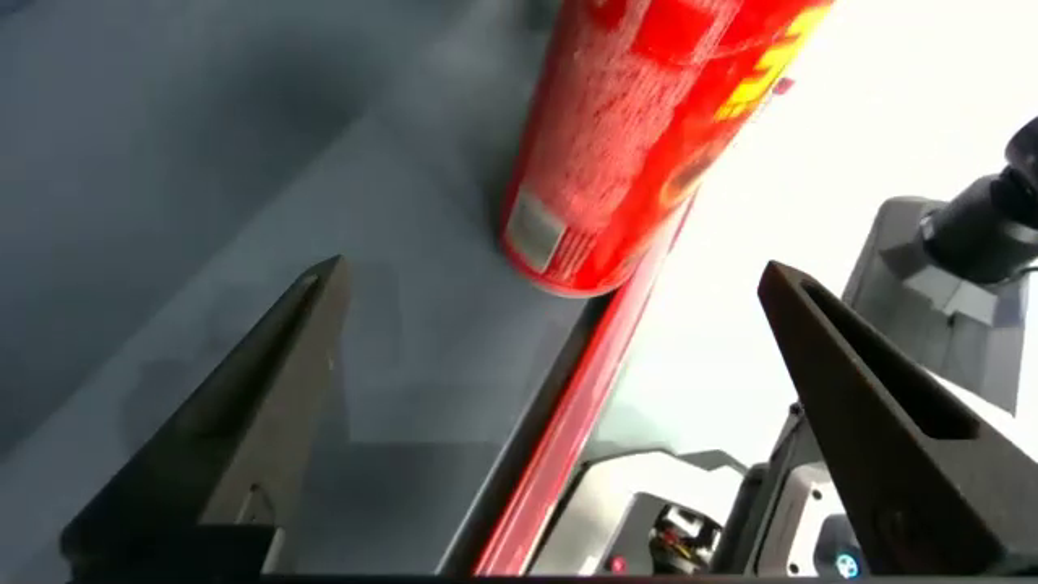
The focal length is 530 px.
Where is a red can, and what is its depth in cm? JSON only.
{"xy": [665, 67], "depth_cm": 13.1}
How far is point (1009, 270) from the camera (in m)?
0.472
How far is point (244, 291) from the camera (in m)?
0.204
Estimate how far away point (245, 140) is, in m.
0.236
